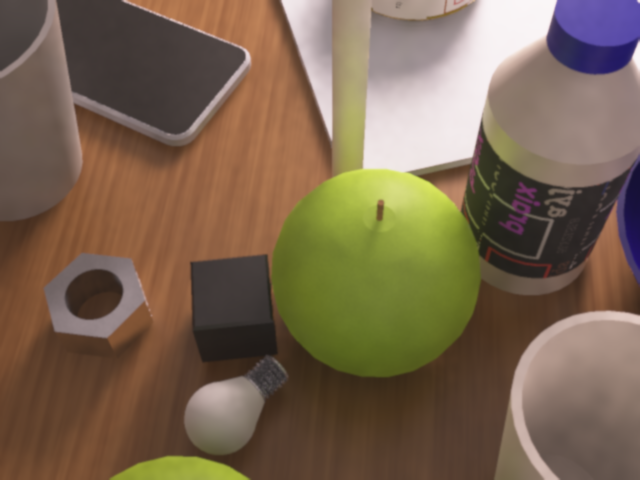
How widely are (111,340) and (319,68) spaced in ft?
0.607

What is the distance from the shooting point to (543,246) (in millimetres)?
344

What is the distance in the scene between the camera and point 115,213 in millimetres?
406

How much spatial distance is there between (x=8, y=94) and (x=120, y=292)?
0.099 meters

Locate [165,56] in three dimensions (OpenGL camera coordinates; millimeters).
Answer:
(-82, 97, -450)

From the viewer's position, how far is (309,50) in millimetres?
455

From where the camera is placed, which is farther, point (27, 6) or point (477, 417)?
point (27, 6)

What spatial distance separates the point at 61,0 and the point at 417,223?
0.906ft

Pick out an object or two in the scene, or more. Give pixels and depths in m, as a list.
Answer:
- bottle [555, 146]: 0.298 m
- nut [90, 284]: 0.374 m

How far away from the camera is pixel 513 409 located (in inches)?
9.63

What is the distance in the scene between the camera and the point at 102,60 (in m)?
0.449

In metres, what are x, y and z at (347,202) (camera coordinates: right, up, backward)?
(0.010, 0.014, -0.315)

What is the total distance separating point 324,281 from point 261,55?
7.72 inches

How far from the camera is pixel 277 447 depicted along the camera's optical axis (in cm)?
34.2

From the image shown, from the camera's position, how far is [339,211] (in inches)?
12.34

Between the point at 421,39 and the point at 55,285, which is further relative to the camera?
the point at 421,39

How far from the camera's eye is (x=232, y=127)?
17.08 inches

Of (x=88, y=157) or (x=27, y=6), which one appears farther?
(x=88, y=157)
